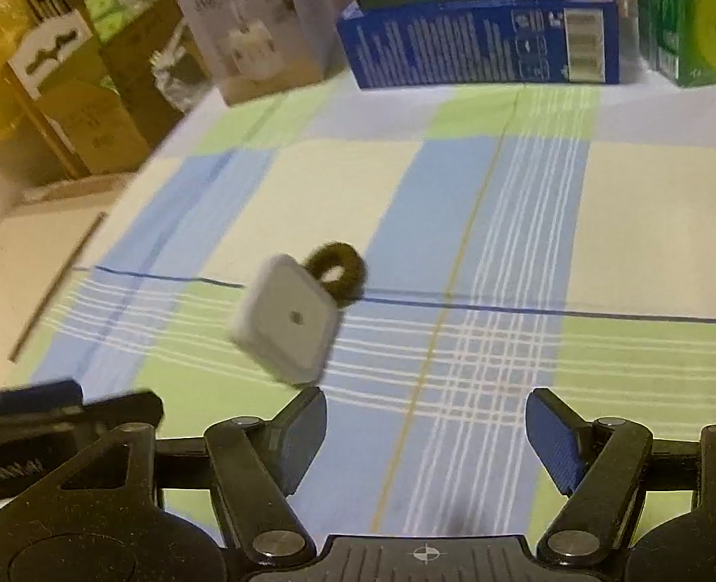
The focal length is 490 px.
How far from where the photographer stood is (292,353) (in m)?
0.303

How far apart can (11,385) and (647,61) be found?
72.0 centimetres

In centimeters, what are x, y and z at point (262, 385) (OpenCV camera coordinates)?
(-6.3, 6.1, 32.2)

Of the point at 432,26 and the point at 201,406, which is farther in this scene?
the point at 432,26

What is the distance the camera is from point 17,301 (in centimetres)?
103.2

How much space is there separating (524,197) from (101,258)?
418mm

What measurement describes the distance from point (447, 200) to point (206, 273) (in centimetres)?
20.6

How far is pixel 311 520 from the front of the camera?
0.831 feet

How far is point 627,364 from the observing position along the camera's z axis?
25.0 cm

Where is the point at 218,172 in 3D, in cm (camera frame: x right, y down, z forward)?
(-15.0, -12.3, 50.8)

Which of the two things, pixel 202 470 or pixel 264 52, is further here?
pixel 264 52

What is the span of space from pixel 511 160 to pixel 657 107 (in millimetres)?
156

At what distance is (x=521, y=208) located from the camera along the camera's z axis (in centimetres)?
34.8

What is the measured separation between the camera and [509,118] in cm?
41.7

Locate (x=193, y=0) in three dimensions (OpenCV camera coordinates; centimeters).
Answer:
(-20.0, -32.8, 48.8)

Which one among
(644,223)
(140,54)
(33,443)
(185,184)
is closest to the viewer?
(33,443)

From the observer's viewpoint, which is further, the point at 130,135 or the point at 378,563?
the point at 130,135

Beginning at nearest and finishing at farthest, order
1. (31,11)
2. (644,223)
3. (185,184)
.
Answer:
(644,223) < (185,184) < (31,11)

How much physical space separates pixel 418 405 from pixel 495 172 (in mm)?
201

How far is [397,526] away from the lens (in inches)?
9.34

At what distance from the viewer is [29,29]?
1.144 meters

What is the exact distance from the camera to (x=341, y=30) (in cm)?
47.5

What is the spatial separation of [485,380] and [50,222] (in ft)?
4.441
